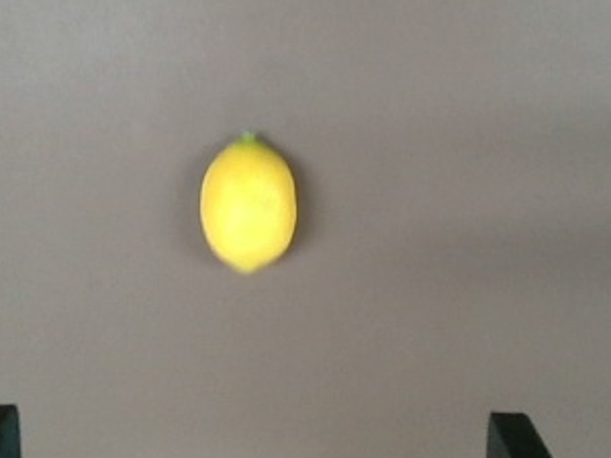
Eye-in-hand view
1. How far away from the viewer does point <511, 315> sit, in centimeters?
around 59.1 centimeters
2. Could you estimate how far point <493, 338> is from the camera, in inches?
around 23.4 inches
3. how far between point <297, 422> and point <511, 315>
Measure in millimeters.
around 178 millimeters
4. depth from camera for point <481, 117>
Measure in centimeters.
around 55.9 centimeters
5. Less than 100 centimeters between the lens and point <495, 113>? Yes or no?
yes
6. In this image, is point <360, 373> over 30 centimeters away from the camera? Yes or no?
yes
